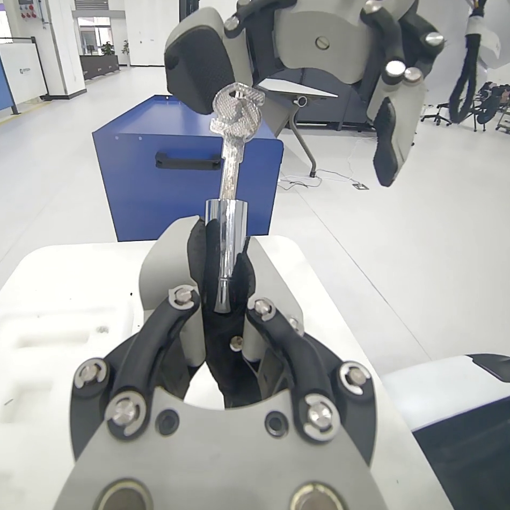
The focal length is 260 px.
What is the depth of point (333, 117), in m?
3.97
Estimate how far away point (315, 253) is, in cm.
160.9
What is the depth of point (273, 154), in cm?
55.9
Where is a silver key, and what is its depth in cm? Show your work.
Pixel: (234, 104)
Opposite edges: (224, 198), (241, 83)
Apparent span = √((241 - 224)² + (198 - 83)²) = 116 px
True span ≈ 5.3 cm
Depth = focal length · true span / apparent span = 260 · 5.3 / 116 = 11.9 cm
